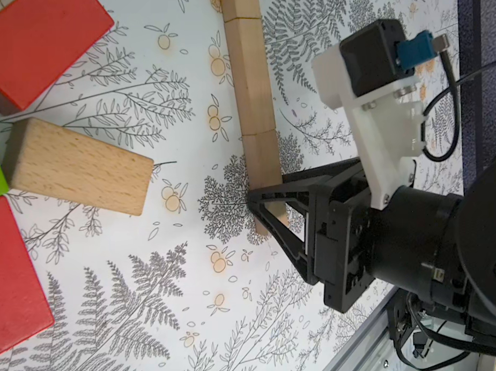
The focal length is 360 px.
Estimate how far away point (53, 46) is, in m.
0.15
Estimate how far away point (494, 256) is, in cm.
12.1
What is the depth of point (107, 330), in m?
0.21
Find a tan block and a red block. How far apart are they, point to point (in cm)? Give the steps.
Tan block: at (58, 164), depth ≈ 15.8 cm
Red block: at (15, 55), depth ≈ 14.4 cm
Offset across the image ≈ 4.1 cm
Depth offset = 15.8 − 14.4 = 1.4 cm
Total distance = √(offset across the image² + depth offset²) = √(4.1² + 1.4²) = 4.3 cm
